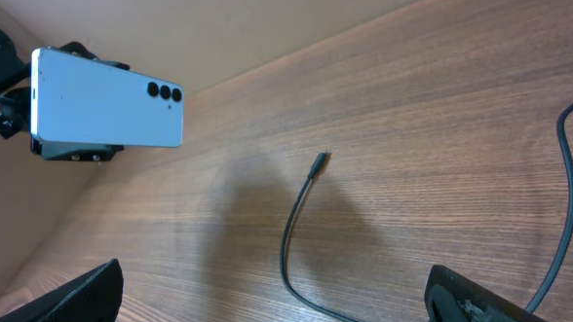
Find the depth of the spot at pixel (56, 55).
Approx. 227 millimetres.
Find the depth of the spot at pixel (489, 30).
Approx. 357 millimetres.
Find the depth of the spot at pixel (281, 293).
Approx. 292 millimetres.
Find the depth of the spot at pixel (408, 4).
Approx. 491 millimetres.
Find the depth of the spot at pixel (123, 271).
Approx. 469 millimetres.
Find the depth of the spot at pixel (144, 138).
Approx. 298 millimetres.
